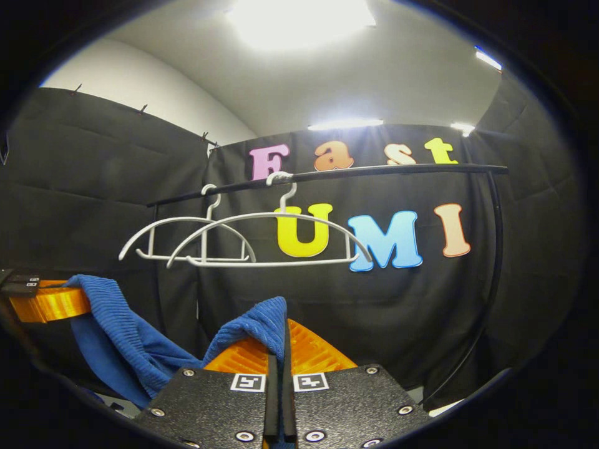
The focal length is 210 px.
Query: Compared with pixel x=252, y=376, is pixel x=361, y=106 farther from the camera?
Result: yes
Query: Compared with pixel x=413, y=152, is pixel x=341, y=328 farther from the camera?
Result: no
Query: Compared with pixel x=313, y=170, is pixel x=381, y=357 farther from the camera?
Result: no
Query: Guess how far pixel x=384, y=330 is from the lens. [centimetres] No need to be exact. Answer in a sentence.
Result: Its depth is about 72 cm.
